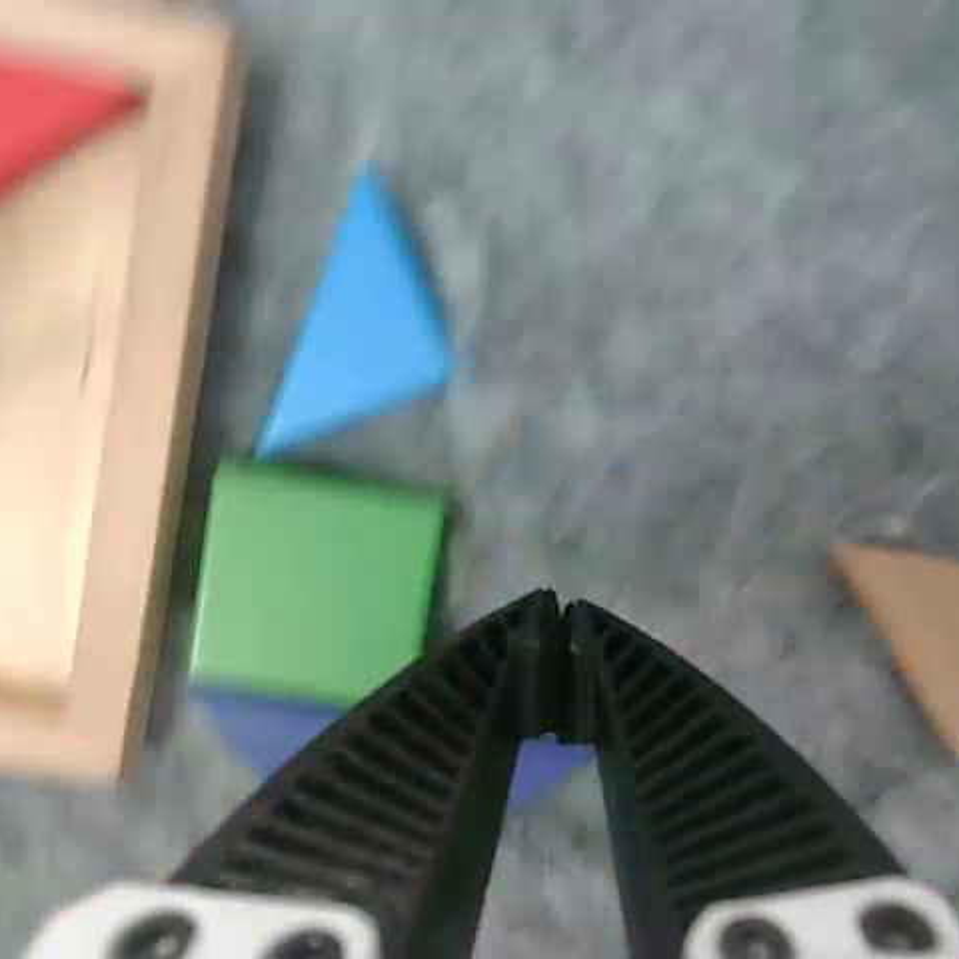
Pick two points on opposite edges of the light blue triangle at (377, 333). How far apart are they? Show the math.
Actual size ≈ 2.3 cm
Edges: (310, 308), (450, 360)
Size in pixels = √((450 − 310)² + (360 − 308)²) = 149 px
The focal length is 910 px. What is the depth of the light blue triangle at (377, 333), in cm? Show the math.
Depth = focal length × actual size ÷ size in pixels = 910 × 2.3 ÷ 149 = 14.0 cm
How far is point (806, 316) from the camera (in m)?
0.15
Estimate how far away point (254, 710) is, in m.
0.15
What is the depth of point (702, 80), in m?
0.15
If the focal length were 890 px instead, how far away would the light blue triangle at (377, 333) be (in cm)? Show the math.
Depth = focal length × actual size ÷ size in pixels = 890 × 2.3 ÷ 149 = 13.7 cm
